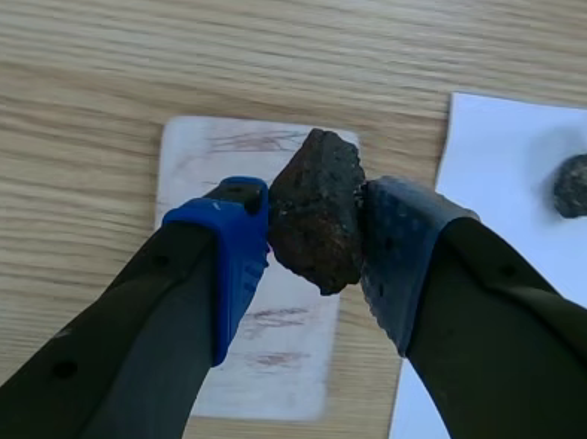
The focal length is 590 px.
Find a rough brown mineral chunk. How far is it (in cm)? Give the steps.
Location: (315, 237)
Opposite edges: (315, 283), (318, 130)
Span in the image = sqrt((318 - 315)^2 + (283 - 130)^2) = 153 px
Real span: about 3.4 cm
Distance = focal length * real span / span in the image = 590 * 3.4 / 153 = 13.1 cm
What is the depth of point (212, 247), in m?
0.108
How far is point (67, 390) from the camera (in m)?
0.070
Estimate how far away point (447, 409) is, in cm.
10.5
